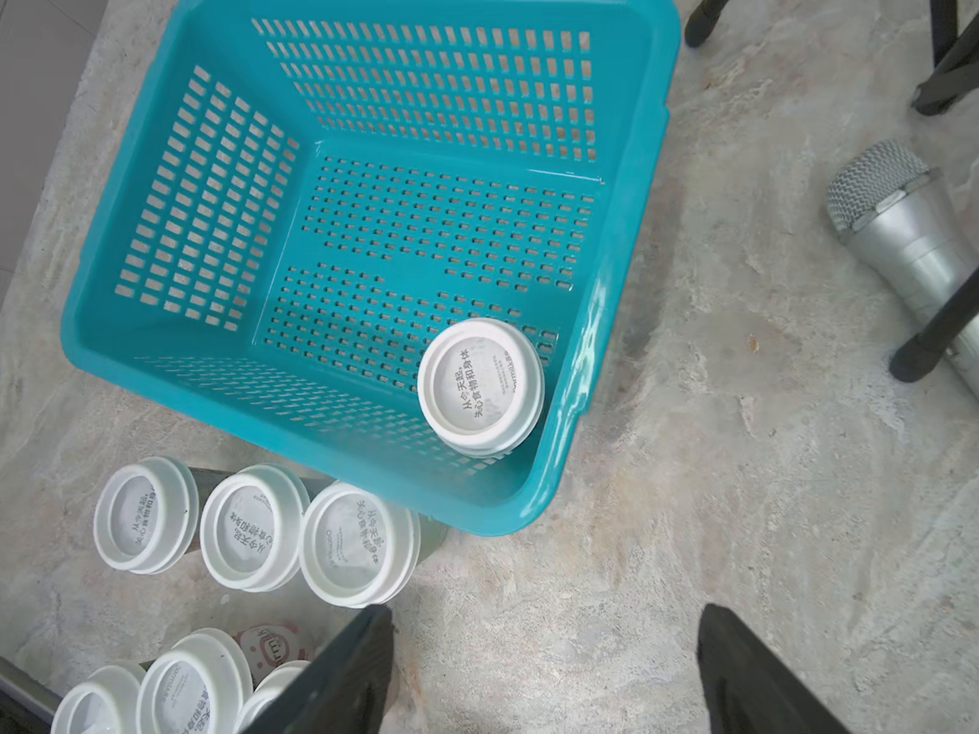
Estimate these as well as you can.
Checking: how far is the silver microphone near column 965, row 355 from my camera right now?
0.217 m.
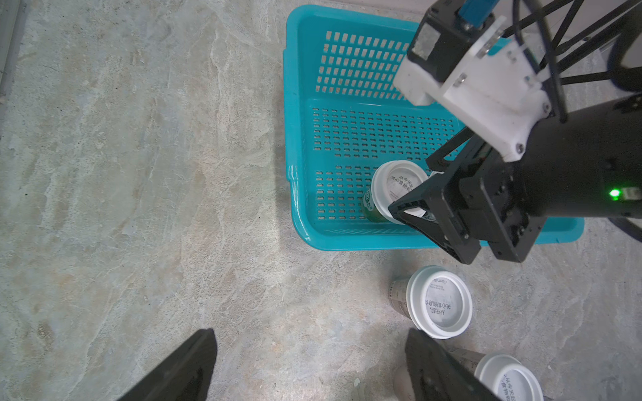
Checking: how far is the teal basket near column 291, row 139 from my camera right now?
0.218 m.
